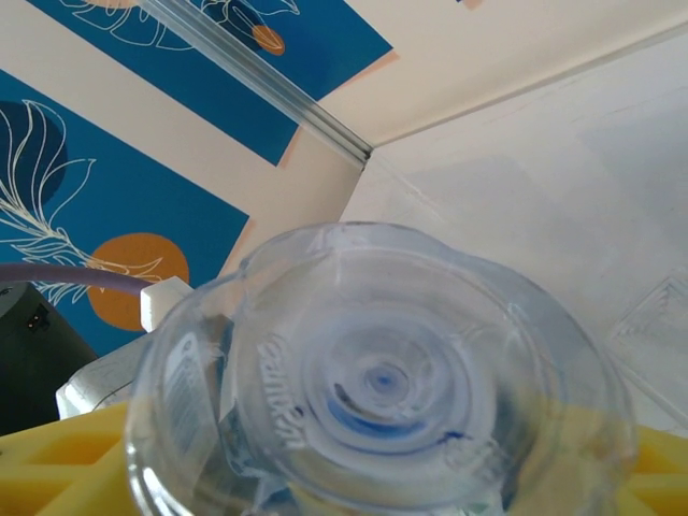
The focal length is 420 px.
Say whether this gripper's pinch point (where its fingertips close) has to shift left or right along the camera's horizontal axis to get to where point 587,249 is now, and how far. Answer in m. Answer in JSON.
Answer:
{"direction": "right", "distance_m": 0.196}

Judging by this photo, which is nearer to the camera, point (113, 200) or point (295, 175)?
point (113, 200)

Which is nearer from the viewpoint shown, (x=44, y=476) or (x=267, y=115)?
(x=44, y=476)

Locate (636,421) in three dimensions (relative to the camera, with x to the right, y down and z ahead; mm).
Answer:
(177, 98, 250)

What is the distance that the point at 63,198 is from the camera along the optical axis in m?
0.627

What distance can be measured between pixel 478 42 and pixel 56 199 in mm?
625

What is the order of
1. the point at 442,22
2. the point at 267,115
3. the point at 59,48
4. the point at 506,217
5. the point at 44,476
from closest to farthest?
the point at 44,476 → the point at 506,217 → the point at 442,22 → the point at 59,48 → the point at 267,115

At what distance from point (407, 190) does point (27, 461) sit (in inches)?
23.34

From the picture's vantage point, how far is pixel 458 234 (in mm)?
477

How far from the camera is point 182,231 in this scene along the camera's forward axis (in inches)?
27.99

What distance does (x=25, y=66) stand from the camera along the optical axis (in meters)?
0.603

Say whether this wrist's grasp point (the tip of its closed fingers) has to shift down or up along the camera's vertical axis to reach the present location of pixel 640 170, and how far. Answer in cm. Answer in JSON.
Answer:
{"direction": "up", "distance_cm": 10.4}

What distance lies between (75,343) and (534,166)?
0.423 m

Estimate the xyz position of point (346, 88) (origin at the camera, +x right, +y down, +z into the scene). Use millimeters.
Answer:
(8, -286, 712)

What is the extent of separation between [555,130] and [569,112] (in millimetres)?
23

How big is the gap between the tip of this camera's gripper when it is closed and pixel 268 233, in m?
0.710

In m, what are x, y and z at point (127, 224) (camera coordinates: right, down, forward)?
(-0.342, -0.054, 0.670)

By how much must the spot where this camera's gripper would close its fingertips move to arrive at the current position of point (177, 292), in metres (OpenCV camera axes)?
(-0.063, -0.020, 0.065)

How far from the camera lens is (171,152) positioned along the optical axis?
2.302ft

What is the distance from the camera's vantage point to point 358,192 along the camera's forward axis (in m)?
0.759

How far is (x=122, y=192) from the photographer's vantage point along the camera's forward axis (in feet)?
2.184

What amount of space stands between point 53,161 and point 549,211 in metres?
0.669

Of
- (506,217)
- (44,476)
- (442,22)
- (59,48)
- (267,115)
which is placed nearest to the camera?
(44,476)

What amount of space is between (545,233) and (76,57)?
0.698m

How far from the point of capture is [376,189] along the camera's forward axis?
706 millimetres

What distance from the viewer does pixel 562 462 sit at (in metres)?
0.064
